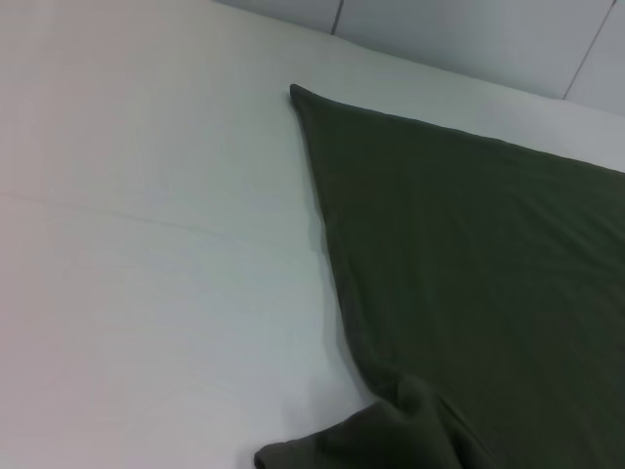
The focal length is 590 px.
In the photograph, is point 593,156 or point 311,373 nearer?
point 311,373

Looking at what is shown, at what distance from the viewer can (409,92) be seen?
0.728 metres

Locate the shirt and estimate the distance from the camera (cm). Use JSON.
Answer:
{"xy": [469, 275], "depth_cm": 39.2}

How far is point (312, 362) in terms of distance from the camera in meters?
0.283

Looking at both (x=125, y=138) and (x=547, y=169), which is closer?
(x=125, y=138)

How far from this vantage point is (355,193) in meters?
0.446

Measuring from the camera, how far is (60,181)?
1.149ft

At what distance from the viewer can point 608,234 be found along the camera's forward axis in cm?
52.3

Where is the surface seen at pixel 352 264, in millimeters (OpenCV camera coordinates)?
(28, 16, 364)

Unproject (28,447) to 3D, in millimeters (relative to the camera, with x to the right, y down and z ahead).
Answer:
(-95, 72, 207)

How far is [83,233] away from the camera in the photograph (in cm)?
31.5

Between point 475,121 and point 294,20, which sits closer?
point 475,121

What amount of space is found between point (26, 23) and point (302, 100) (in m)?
0.262

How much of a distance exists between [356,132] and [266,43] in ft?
0.801

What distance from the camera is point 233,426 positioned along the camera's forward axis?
0.783ft

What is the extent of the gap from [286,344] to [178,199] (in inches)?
5.20

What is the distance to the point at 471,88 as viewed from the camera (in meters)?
0.829

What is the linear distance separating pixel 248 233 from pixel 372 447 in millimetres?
158
